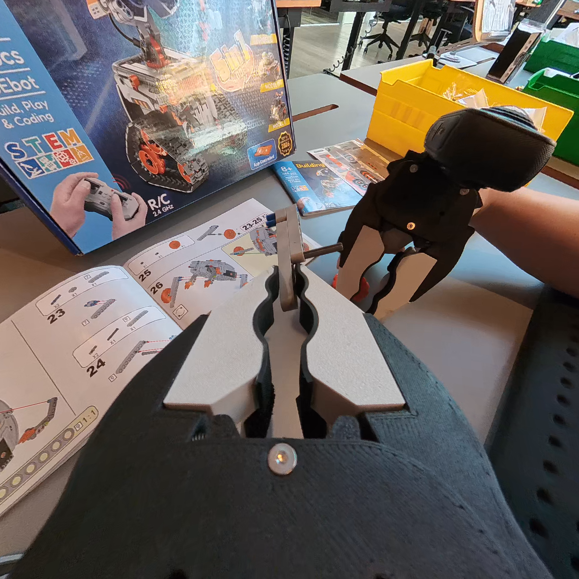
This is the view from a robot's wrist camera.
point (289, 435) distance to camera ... 0.187 meters.
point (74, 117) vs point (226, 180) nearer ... Point (74, 117).
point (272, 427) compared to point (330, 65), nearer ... Point (272, 427).
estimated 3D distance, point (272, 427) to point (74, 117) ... 0.291 meters.
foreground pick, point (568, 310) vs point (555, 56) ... Point (568, 310).
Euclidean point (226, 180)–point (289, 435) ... 0.291 meters.
